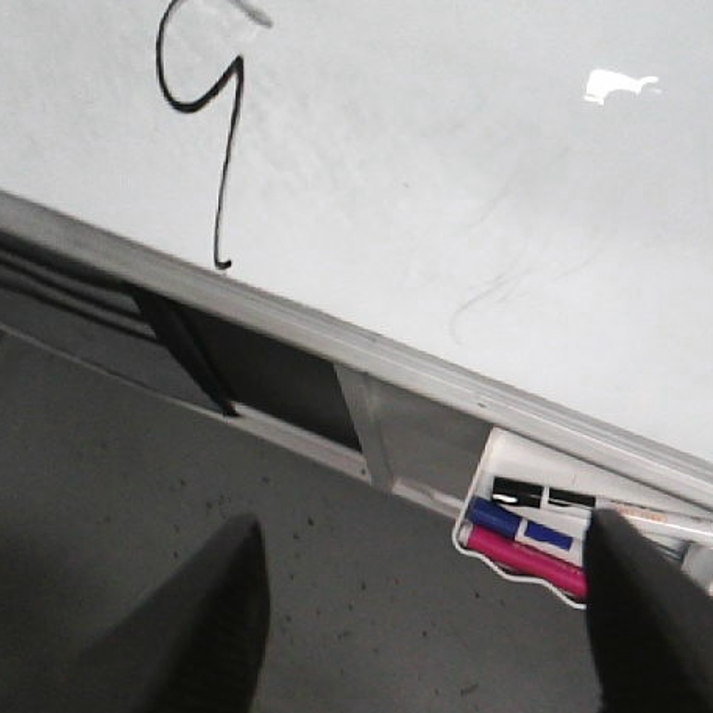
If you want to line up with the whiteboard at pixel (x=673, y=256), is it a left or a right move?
right
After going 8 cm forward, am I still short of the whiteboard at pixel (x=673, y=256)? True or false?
true
